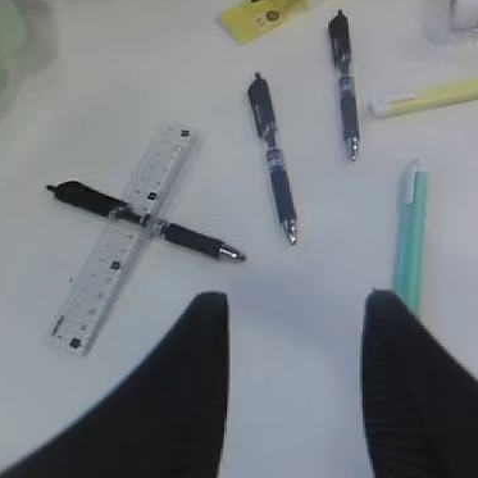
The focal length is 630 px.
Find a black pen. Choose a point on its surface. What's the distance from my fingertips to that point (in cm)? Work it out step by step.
Where the fingertips would meet: pixel (296, 337), depth ≈ 12.0 cm
Black pen: pixel (71, 192), depth ≈ 42.3 cm
Ahead = object depth - fingertip depth = 42.3 - 12.0 = 30.3 cm
Right of the fingertips ≈ -14.5 cm
Down from the fingertips ≈ -1.7 cm
Distance = sqrt(ahead^2 + right^2 + down^2) = sqrt(30.3^2 + (-14.5)^2 + (-1.7)^2) = 33.6 cm
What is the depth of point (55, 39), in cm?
51.6
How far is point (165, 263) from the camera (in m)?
0.400
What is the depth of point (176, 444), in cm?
7.3
